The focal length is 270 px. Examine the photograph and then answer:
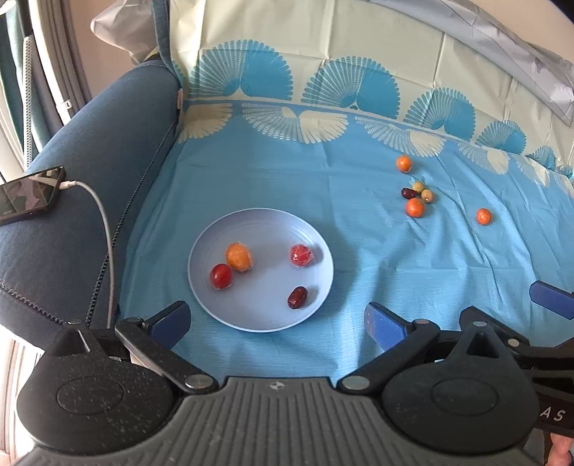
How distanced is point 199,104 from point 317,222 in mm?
442

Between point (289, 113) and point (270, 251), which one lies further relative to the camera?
point (289, 113)

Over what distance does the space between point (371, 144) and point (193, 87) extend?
463 millimetres

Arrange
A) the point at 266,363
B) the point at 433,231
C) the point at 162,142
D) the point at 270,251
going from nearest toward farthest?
the point at 266,363, the point at 270,251, the point at 433,231, the point at 162,142

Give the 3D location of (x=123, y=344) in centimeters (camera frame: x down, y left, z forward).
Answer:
(3.9, 5.7, 8.1)

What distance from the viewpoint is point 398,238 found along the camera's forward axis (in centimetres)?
42.5

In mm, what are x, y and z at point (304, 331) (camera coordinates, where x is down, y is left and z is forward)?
(117, -32, 326)

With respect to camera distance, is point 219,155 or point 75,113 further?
point 75,113

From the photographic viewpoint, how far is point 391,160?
0.56 m

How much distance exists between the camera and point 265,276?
14.50 inches

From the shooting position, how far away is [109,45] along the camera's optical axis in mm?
601

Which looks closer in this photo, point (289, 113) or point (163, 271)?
point (163, 271)

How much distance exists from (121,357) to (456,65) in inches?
35.17

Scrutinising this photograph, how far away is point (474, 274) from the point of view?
38.3 centimetres

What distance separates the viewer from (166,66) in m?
0.54

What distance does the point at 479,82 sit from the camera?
0.53m

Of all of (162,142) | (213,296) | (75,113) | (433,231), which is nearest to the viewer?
(213,296)

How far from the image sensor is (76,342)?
74 millimetres

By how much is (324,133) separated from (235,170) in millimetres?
248

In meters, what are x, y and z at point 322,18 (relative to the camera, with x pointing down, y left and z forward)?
(-0.532, -0.103, 0.471)

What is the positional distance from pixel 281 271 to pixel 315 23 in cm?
58.0

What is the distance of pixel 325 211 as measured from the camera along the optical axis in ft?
1.51

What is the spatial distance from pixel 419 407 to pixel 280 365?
27.6 cm
